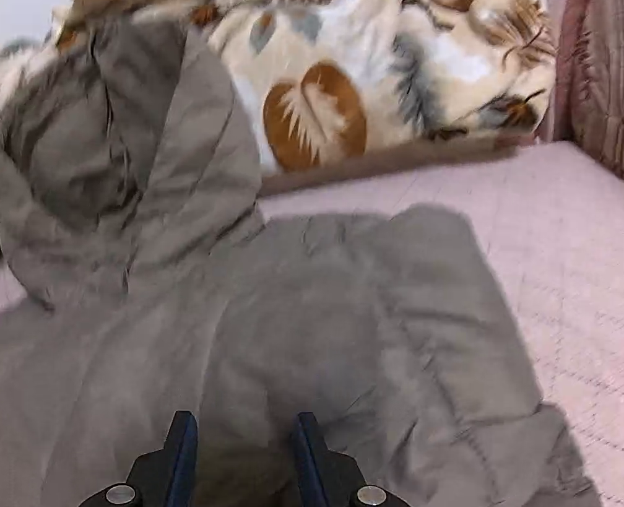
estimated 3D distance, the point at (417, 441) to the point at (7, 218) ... 38.6 cm
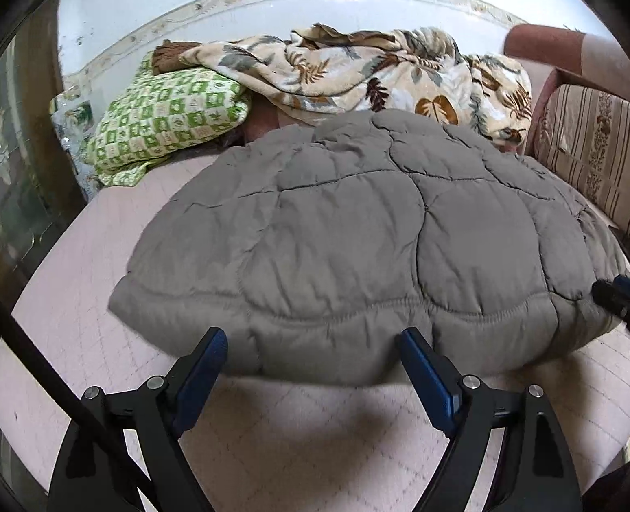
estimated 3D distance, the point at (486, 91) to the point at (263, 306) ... 81.7 cm
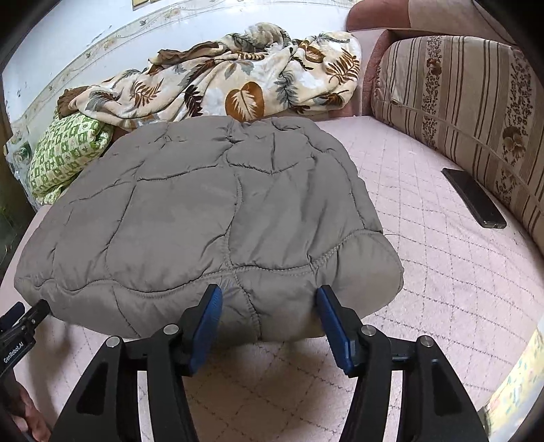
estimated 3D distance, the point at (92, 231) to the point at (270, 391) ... 19.2 cm
